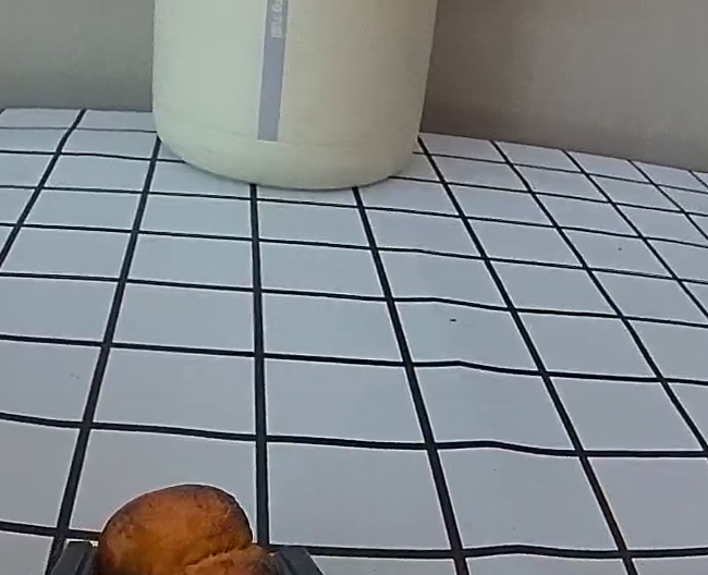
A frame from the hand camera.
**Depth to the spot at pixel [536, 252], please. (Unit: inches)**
The depth of the spot at pixel [536, 252] is 13.7 in.

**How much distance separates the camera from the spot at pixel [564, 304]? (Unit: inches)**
Measured from the camera, the spot at pixel [564, 304] is 12.2 in away.

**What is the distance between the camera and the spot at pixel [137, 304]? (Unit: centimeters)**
The depth of the spot at pixel [137, 304] is 26.3 cm.

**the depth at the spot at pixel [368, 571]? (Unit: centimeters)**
The camera is separated from the spot at pixel [368, 571] by 17.9 cm.

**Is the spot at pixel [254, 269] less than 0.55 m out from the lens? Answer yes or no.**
Yes.

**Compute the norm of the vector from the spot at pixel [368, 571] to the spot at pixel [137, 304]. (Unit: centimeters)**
The vector from the spot at pixel [368, 571] to the spot at pixel [137, 304] has a length of 12.8 cm.

